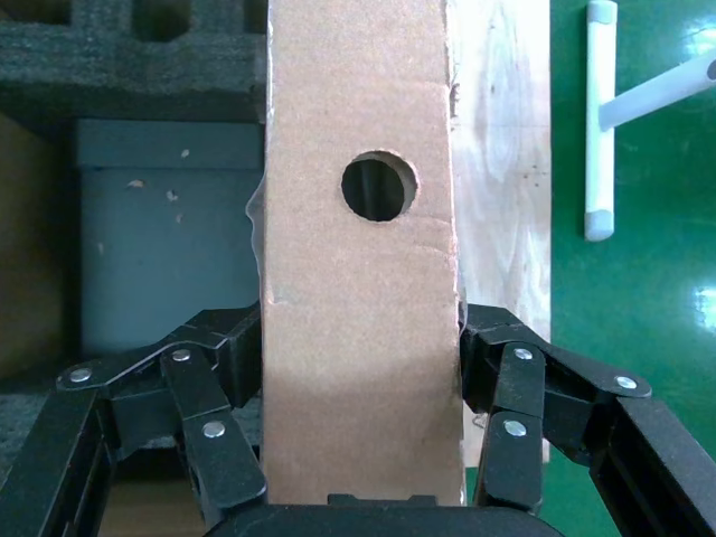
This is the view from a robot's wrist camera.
Q: Estimate depth: pixel (10, 274). Tell me briefly.
A: Roughly 14.5 inches from the viewpoint.
Q: Give the depth of pixel (126, 253) relative to the camera. Tell me briefly.
A: Approximately 16.4 inches.
Q: Check if pixel (129, 47) is closer to camera than pixel (92, 239).
A: yep
